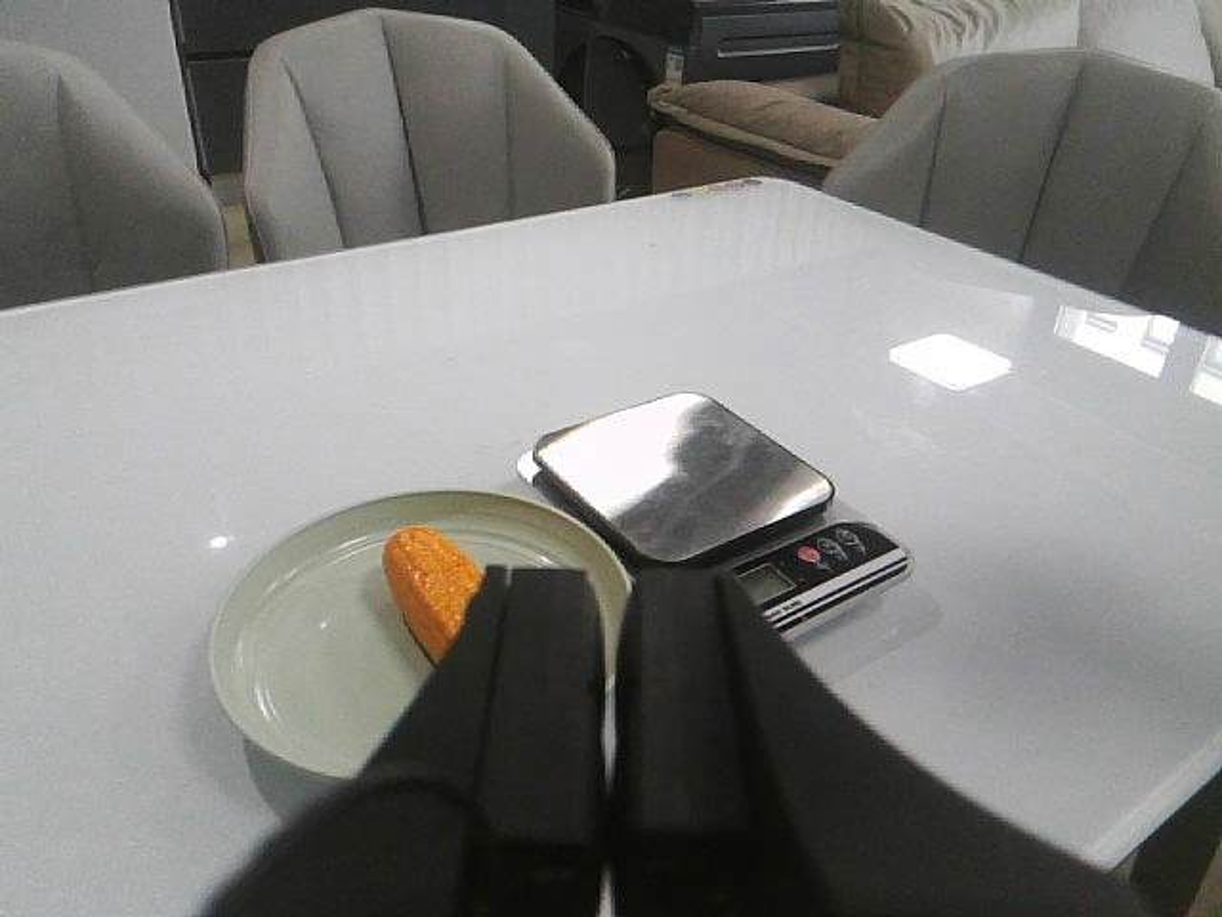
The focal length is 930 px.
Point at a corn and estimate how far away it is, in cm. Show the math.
Position in the image: (434, 583)
Opposite edges: (402, 611), (462, 551)
Apparent size = sqrt((462 - 402)**2 + (611 - 551)**2) = 85 px
True size ~ 4.0 cm
Depth = focal length * true size / apparent size = 930 * 4.0 / 85 = 43.8 cm
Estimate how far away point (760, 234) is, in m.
1.014
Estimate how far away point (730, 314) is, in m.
0.834
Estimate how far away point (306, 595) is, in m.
0.479
